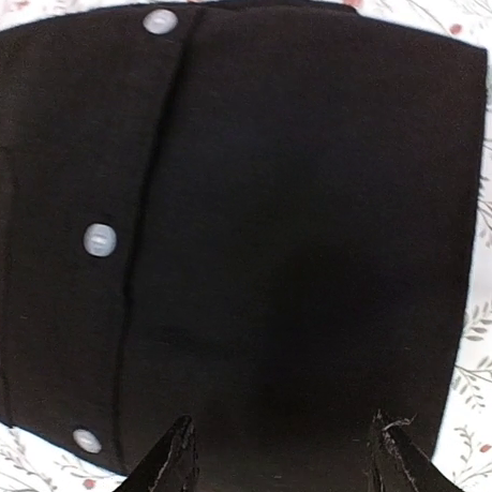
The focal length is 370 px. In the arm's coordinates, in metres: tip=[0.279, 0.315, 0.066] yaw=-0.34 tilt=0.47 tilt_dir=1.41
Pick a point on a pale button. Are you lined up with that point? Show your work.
Pale button: at (160, 21)
Going straight down, the gripper lands at: (290, 389)
Error right in the image ≈ -0.049 m
Error up in the image ≈ 0.146 m
Image right, in the arm's axes = (cos(yaw), sin(yaw)) = (cos(-0.34), sin(-0.34)) = (0.943, -0.333)
Image up, in the arm's axes = (-sin(yaw), cos(yaw)) = (0.333, 0.943)
Move = error right * image right + error up * image up = -0.049 * (0.943, -0.333) + 0.146 * (0.333, 0.943) = (0.002, 0.154) m
Target = tip + move = (0.279, 0.315) + (0.002, 0.154) = (0.281, 0.469) m
Length of the move = sqrt(0.002^2 + 0.154^2) = 0.154 m
Lined up (within 0.02 m)? 0.154 >= 0.02, so no
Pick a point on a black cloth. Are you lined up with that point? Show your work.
Black cloth: at (277, 152)
Going straight down, the gripper lands at: (290, 389)
Error right in the image ≈ -0.003 m
Error up in the image ≈ 0.086 m
Image right, in the arm's axes = (cos(yaw), sin(yaw)) = (cos(-0.34), sin(-0.34)) = (0.943, -0.333)
Image up, in the arm's axes = (-sin(yaw), cos(yaw)) = (0.333, 0.943)
Move = error right * image right + error up * image up = -0.003 * (0.943, -0.333) + 0.086 * (0.333, 0.943) = (0.026, 0.082) m
Target = tip + move = (0.279, 0.315) + (0.026, 0.082) = (0.305, 0.397) m
Length of the move = sqrt(0.026^2 + 0.082^2) = 0.086 m
Lined up (within 0.02 m)? 0.086 >= 0.02, so no
